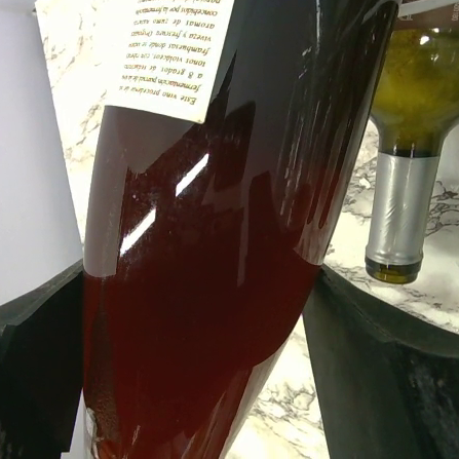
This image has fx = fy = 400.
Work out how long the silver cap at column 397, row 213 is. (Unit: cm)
around 5.5 cm

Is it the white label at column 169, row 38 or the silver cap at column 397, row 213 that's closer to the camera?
the white label

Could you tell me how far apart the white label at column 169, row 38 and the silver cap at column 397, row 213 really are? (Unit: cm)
around 16.3 cm

